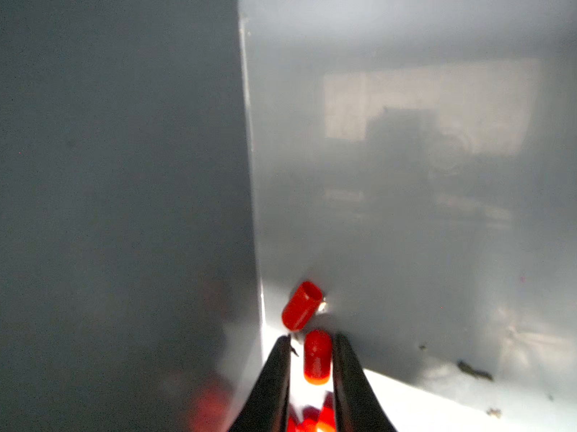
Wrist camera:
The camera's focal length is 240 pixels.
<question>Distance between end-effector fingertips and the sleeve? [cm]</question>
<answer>approx. 0.4 cm</answer>
